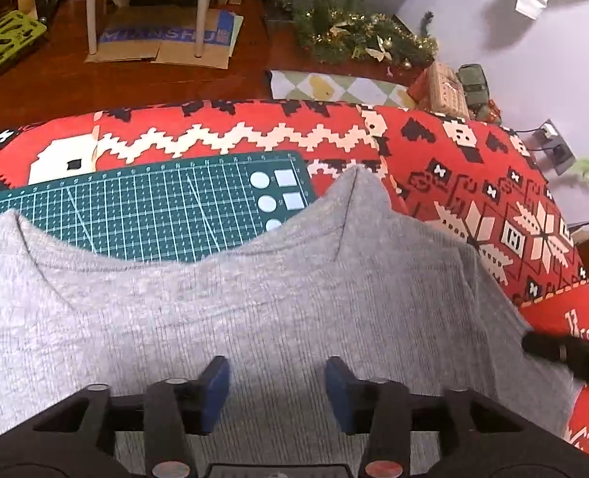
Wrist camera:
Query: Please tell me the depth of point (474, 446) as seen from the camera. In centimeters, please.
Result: 5.9 cm
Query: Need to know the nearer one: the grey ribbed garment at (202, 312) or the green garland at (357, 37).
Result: the grey ribbed garment
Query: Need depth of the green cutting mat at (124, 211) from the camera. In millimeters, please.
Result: 209 mm
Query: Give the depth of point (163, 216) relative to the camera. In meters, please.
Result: 0.215 m
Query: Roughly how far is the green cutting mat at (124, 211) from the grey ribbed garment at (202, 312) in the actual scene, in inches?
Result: 3.4 in
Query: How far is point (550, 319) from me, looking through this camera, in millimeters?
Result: 280 mm
